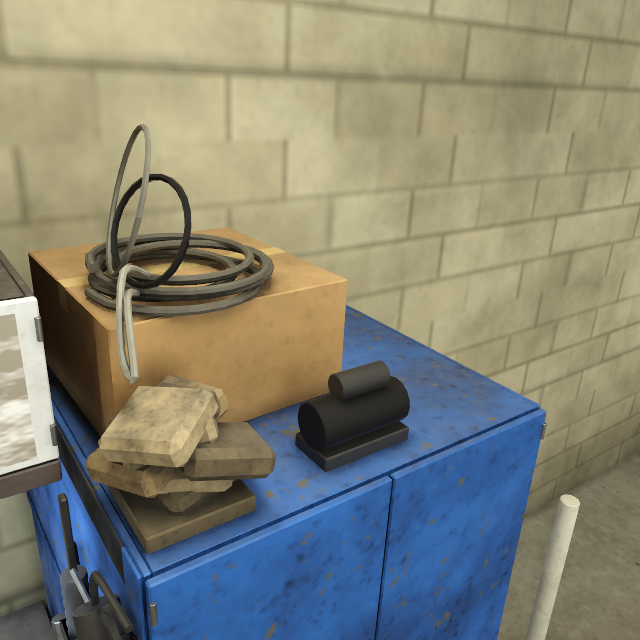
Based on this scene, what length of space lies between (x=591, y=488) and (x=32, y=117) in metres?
4.13

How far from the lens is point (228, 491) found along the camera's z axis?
96.2cm

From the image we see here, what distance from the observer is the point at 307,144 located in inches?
79.16

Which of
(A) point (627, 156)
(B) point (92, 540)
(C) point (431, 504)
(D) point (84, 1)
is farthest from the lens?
(A) point (627, 156)

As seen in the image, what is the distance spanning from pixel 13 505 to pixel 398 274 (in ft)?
5.23

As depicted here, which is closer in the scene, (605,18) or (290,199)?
(290,199)

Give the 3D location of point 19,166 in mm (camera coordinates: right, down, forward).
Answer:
(-764, -390, 1536)

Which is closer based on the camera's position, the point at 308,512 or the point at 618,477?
the point at 308,512

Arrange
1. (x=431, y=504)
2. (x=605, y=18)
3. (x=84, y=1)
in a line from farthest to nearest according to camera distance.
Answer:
1. (x=605, y=18)
2. (x=84, y=1)
3. (x=431, y=504)

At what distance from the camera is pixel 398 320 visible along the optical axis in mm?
2567

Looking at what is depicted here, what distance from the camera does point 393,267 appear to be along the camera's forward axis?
244.2 centimetres

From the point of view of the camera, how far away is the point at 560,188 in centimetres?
292.6

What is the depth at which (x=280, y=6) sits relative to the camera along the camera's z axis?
1.79 meters

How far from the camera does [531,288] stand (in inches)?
120.91

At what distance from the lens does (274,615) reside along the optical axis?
3.289ft

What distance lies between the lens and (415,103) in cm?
222.1

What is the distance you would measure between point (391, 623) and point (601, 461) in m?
3.65

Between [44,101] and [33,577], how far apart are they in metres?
1.47

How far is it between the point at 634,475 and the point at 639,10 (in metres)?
3.12

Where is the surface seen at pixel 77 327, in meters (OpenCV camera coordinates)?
(-0.446, 0.014, 1.111)

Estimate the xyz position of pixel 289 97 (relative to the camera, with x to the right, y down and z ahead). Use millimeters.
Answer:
(-97, -705, 1914)

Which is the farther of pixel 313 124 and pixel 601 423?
pixel 601 423

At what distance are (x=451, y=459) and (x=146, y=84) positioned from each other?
4.144ft
